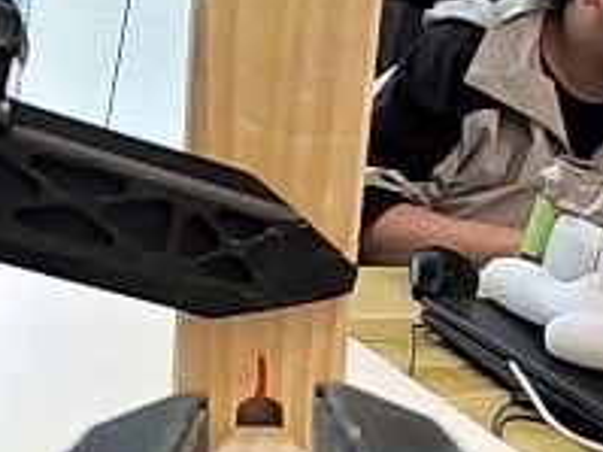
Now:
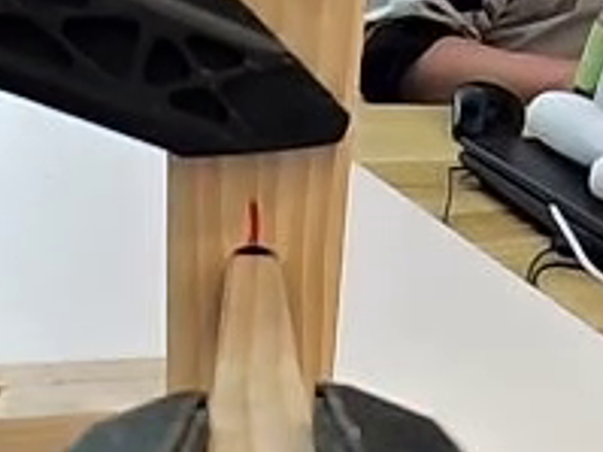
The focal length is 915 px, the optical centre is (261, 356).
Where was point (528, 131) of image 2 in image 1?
[483, 293]
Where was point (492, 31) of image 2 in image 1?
[441, 200]
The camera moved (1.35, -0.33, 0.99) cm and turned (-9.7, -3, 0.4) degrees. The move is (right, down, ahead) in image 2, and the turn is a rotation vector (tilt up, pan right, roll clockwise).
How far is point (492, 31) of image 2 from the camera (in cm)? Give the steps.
Match in image 1: (441, 200)
Lens distortion: small
With the camera's turn undone = (441, 200) rotated by (9.7, 3, -0.4) degrees = (499, 30)
Shift in x = 499 - 492 = 7 px, too small to triangulate
Depth ~ 107.6 cm
